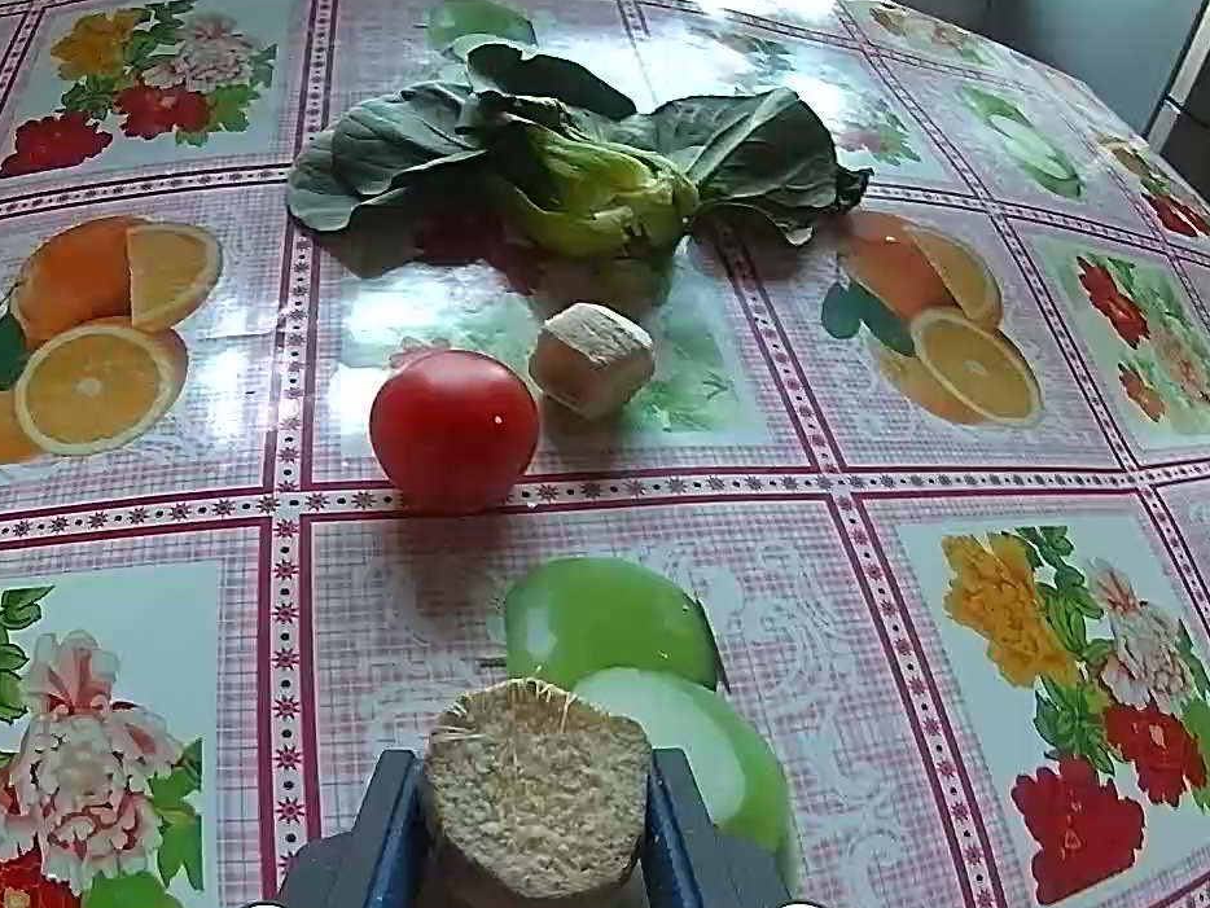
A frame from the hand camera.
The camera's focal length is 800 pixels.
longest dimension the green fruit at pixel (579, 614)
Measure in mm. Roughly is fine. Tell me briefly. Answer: 39 millimetres, roughly.
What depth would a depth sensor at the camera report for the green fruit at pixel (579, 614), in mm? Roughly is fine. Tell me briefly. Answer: Depth: 152 millimetres.
